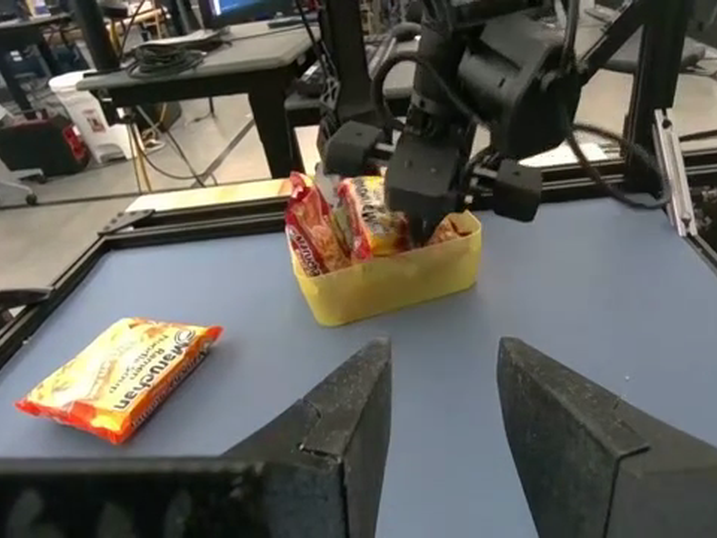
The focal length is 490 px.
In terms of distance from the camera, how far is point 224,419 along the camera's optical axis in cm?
41.0

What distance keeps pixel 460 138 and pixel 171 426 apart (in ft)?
1.083

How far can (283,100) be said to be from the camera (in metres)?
0.992

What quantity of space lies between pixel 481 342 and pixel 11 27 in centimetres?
429.7

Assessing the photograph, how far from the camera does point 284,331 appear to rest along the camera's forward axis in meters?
0.492

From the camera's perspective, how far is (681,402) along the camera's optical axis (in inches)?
13.12

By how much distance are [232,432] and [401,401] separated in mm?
138

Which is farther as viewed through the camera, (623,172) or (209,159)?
(209,159)

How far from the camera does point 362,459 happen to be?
7.0cm

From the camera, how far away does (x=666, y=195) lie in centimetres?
52.6

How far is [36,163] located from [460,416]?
406.9 centimetres

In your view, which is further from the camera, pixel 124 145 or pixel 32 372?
pixel 124 145

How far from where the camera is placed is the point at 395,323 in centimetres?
47.0

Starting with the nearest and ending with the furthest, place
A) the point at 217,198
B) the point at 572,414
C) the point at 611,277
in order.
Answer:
the point at 572,414 → the point at 611,277 → the point at 217,198

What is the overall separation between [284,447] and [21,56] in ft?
15.318

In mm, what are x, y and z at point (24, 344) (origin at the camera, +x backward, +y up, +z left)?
(-549, -81, 357)

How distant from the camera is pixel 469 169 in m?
0.393

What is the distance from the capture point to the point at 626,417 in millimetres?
65

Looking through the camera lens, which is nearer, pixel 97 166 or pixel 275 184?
pixel 275 184

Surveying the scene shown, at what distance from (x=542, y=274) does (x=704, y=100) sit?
3.526 metres

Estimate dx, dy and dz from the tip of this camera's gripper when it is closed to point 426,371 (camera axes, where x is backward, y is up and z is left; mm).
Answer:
(-302, -67, -39)

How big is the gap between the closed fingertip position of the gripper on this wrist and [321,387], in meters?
0.038

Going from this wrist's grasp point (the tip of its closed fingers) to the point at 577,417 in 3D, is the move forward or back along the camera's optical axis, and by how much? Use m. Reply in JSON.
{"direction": "back", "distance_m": 0.042}

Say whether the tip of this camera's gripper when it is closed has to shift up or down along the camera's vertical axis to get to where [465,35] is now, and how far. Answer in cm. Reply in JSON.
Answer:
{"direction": "up", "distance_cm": 17.8}

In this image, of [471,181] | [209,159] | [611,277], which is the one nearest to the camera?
[471,181]

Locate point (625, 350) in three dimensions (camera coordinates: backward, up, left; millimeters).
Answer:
(-384, -68, -223)

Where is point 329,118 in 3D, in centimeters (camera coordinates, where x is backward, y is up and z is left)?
(-55.7, 17.0, 3.2)
